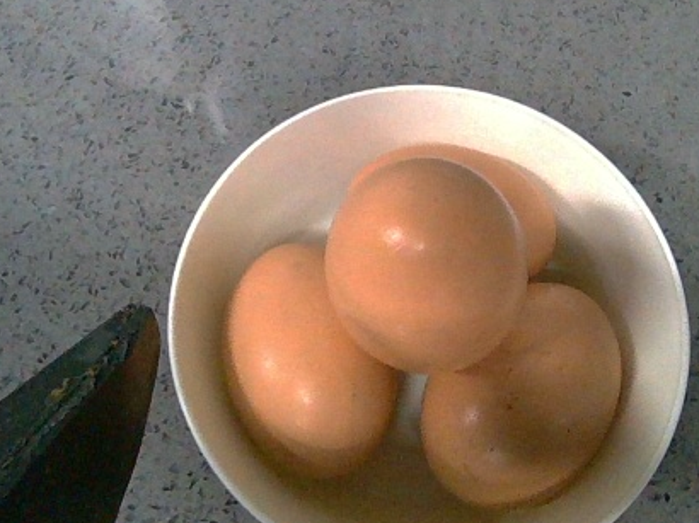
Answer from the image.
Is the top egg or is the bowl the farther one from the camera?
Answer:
The bowl.
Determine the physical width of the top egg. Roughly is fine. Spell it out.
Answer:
Four centimetres.
